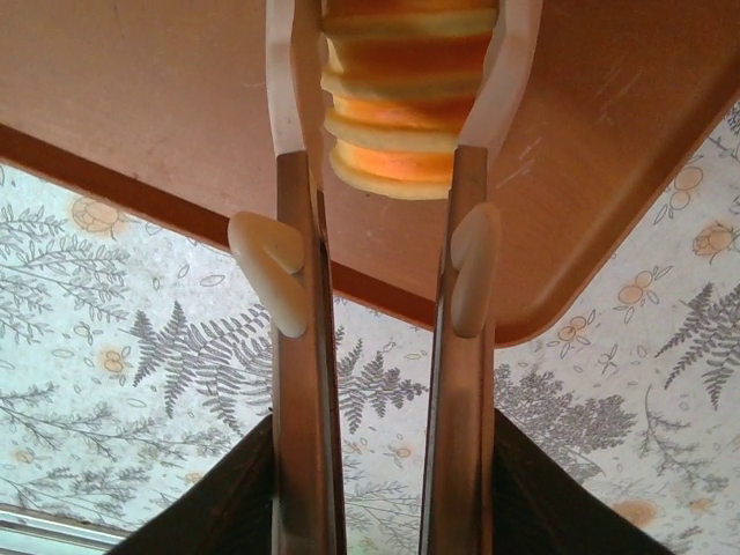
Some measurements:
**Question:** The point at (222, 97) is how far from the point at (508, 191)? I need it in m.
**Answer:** About 0.121 meters apart.

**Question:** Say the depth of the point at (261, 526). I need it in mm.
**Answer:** The depth is 74 millimeters.

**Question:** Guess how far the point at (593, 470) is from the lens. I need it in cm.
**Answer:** 29.5 centimeters or so.

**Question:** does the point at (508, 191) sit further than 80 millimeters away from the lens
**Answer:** Yes

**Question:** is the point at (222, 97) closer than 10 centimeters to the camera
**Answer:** No

